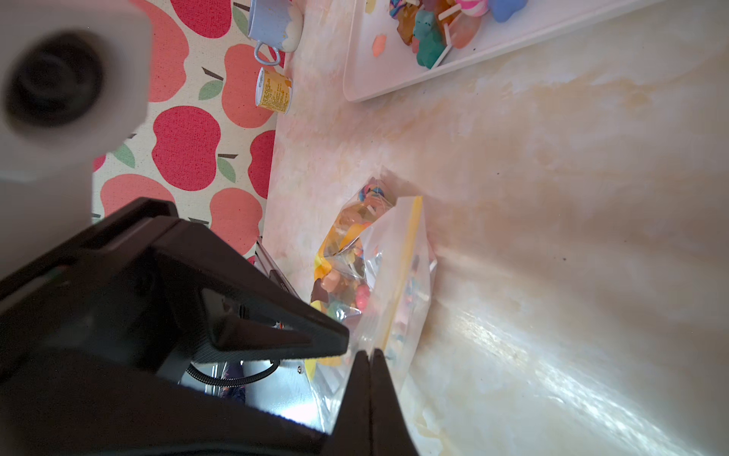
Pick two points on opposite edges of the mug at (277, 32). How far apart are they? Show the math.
True size ~ 10.2 cm
Edge pixels: (248, 32), (301, 32)
Size in pixels = 301 - 248 = 53 px
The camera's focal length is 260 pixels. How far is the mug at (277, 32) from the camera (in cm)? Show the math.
Depth = focal length * true size / size in pixels = 260 * 10.2 / 53 = 50.0 cm
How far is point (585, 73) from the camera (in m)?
0.127
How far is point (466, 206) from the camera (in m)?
0.176
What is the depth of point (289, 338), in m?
0.107
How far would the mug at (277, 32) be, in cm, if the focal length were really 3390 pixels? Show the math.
Depth = focal length * true size / size in pixels = 3390 * 10.2 / 53 = 652.4 cm
